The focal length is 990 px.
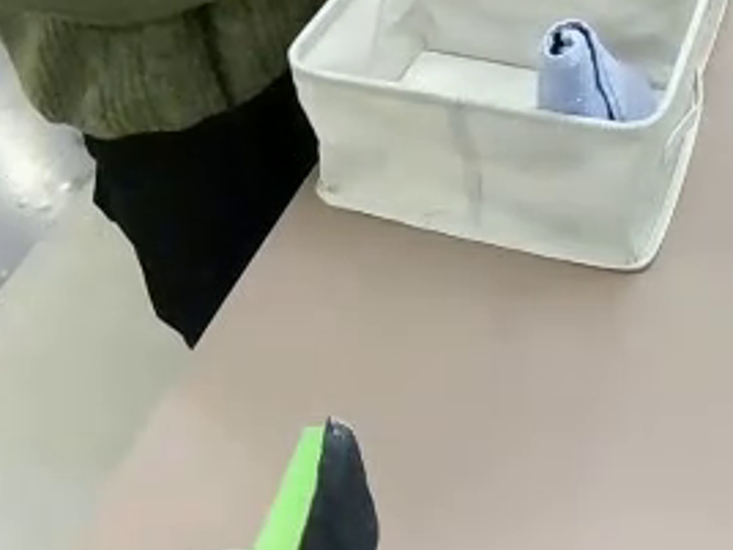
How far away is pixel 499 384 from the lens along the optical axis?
66.3 centimetres

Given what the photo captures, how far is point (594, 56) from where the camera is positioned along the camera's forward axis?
627 mm

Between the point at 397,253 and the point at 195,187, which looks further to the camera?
the point at 195,187

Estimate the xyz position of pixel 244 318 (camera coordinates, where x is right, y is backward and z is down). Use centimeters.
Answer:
(-9.0, -73.2, 3.3)

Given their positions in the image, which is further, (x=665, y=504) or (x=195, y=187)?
(x=195, y=187)

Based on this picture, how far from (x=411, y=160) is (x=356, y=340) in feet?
0.446

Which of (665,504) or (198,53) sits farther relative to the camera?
(198,53)

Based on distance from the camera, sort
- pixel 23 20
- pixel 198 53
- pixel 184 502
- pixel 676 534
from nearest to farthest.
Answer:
pixel 676 534 < pixel 184 502 < pixel 23 20 < pixel 198 53

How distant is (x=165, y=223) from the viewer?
0.964m

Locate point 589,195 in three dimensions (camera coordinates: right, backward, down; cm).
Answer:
(15.3, -66.8, -5.4)

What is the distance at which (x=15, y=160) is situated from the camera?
7.648ft

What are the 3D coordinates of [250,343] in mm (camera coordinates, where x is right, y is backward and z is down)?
(-84, -714, 50)

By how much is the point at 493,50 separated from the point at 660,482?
443mm

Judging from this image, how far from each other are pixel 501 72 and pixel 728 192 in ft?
0.784

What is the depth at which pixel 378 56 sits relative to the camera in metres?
0.833

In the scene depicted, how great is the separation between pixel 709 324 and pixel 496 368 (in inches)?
6.06

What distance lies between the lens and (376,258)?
753 mm

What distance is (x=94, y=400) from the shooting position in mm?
1806

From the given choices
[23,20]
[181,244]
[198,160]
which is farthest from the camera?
[181,244]

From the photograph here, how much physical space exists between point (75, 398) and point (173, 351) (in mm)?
209

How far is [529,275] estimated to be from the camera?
72.1 cm

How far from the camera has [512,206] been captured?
70.7 centimetres

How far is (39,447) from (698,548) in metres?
1.435
